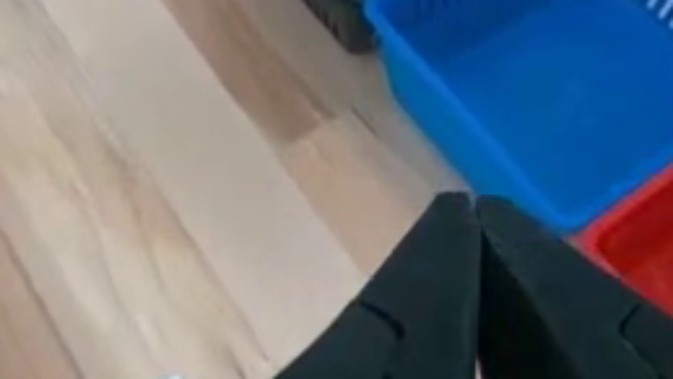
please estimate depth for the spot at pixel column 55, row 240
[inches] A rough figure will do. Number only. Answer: 12
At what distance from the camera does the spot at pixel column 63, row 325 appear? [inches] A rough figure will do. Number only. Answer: 12
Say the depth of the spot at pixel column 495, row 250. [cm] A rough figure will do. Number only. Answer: 9
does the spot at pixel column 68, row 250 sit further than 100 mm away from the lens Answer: yes
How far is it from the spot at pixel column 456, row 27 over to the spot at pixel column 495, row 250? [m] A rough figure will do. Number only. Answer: 0.27
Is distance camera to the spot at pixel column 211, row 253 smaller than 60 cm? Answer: yes
